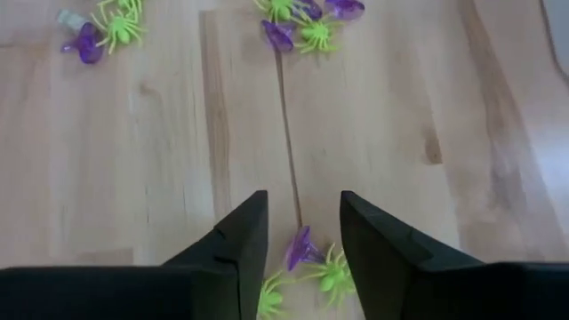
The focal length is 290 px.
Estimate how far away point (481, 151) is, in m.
0.165
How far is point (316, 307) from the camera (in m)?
0.147
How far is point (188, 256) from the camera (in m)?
0.060
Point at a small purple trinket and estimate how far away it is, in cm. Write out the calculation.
Position in the image: (303, 252)
Endpoints: (298, 230), (306, 261)
Span in pixels = sqrt((306 - 298)**2 + (261 - 230)**2) = 32 px
Physical span ~ 1.6 cm
Distance from the camera = focal length * physical span / span in pixels = 290 * 1.6 / 32 = 14.5 cm
